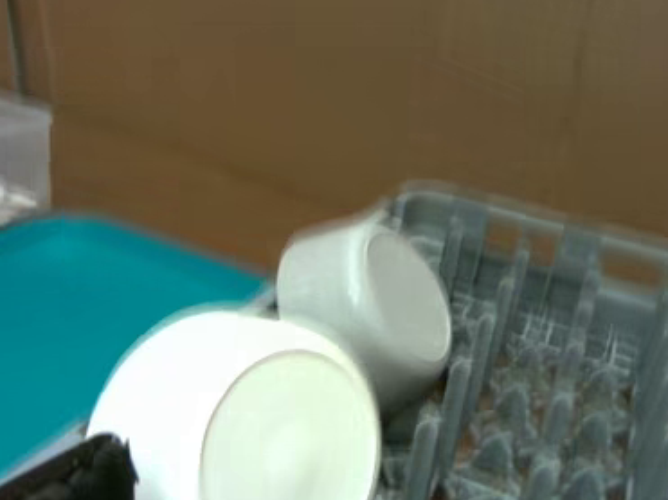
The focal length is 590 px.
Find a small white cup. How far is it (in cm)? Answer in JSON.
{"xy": [361, 288], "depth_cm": 30.0}
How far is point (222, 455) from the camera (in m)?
0.195
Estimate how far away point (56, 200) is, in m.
0.629
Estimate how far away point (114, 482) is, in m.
0.089
